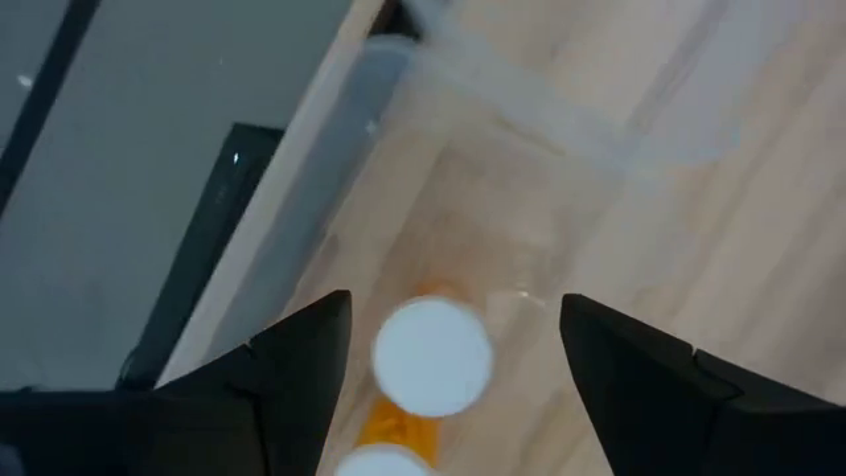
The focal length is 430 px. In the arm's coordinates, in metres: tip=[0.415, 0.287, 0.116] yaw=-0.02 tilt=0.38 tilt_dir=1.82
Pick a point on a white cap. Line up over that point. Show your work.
White cap: pixel (432, 351)
Spot straight below the gripper: (469, 282)
Gap right in the picture ≈ -0.012 m
Gap up in the picture ≈ -0.019 m
Picture right, in the arm's axes = (cos(yaw), sin(yaw)) = (cos(-0.02), sin(-0.02)) = (1.000, -0.020)
Picture up, in the arm's axes = (-sin(yaw), cos(yaw)) = (0.020, 1.000)
Move = gap right × picture right + gap up × picture up = -0.012 × (1.000, -0.020) + (-0.019) × (0.020, 1.000) = (-0.012, -0.019) m
Goal = tip + move = (0.415, 0.287) + (-0.012, -0.019) = (0.403, 0.268) m
Distance to move = √((-0.012)² + (-0.019)²) = 0.022 m
Lined up to begin with (within 0.02 m)? 0.022 ≥ 0.02, so no
